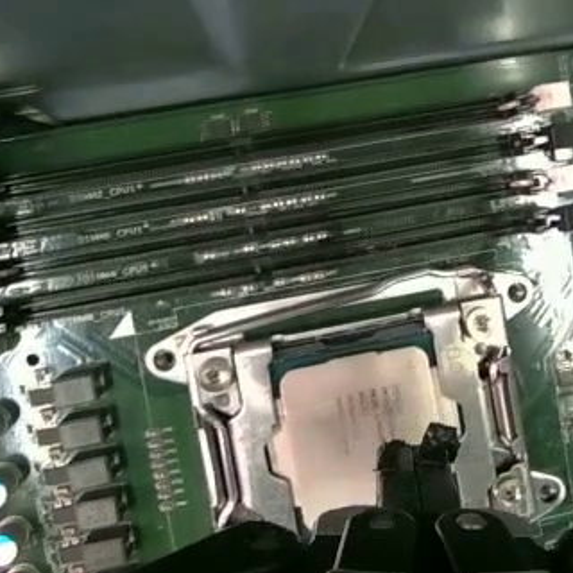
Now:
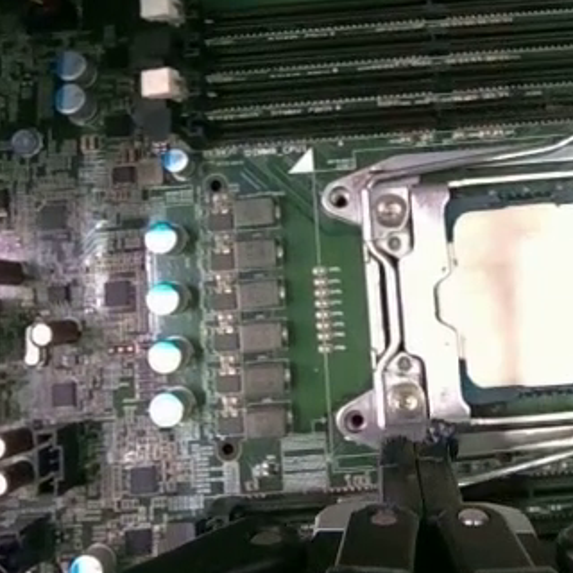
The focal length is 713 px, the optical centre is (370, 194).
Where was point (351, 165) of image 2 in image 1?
[174, 324]
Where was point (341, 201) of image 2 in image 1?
[166, 363]
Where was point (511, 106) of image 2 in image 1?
[329, 252]
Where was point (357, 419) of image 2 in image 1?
hidden
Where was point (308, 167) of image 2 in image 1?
[129, 330]
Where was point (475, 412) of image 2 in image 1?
hidden
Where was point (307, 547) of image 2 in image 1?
on the gripper
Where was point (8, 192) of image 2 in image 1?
out of view
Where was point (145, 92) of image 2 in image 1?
out of view
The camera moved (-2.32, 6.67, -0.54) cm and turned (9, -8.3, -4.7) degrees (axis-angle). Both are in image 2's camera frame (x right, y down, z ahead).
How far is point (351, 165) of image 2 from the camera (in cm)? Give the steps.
In image 1: (174, 324)
Lens distortion: small
With the camera's turn undone = (174, 324) rotated by (-9, 8.3, 4.7) degrees = (262, 426)
Shift in y = 426 - 165 = 261 px
Pixels from centre = 426 - 194 = 232 px
Depth = (focal length · move down - pixels from centre · move ahead) / shift = (713 · 6.67 - 232 · (-0.54)) / 261 = (4755.71 - (-125.28)) / 261 = 4880.99 / 261 = 18.7 cm
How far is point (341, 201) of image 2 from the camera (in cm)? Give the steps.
In image 1: (166, 363)
Lens distortion: small
With the camera's turn undone = (166, 363) rotated by (-9, 8.3, 4.7) degrees = (249, 465)
Shift in y = 465 - 201 = 264 px
Pixels from centre = 465 - 194 = 271 px
Depth = (focal length · move down - pixels from centre · move ahead) / shift = (713 · 6.67 - 271 · (-0.54)) / 264 = (4755.71 - (-146.34)) / 264 = 4902.05 / 264 = 18.6 cm
